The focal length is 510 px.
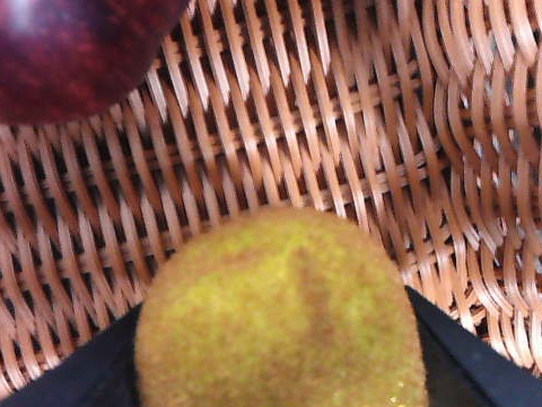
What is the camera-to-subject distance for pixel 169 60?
4.84 inches

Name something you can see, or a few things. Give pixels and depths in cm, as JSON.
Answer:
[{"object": "yellowish fruit", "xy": [282, 344], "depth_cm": 8.5}]

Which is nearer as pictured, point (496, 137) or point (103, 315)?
point (496, 137)

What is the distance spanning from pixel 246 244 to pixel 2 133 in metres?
0.07

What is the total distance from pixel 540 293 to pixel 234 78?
0.287 feet

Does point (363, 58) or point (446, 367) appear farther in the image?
point (363, 58)

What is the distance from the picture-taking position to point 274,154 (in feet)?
0.42

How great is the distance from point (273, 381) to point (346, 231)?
0.03 m

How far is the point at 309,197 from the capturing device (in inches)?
5.19

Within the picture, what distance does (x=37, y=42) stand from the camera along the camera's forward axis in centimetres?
7.5

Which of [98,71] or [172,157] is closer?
[98,71]

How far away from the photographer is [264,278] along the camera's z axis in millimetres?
87

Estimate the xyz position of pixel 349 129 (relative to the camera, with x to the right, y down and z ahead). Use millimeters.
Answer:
(20, -19, 127)

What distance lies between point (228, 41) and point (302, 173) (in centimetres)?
3.7

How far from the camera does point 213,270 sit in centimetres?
9.0

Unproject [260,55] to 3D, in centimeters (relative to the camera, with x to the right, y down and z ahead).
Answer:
(-0.3, -3.6, 12.3)

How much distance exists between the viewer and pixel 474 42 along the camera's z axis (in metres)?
0.11

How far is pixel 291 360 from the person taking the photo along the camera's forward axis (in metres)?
0.08
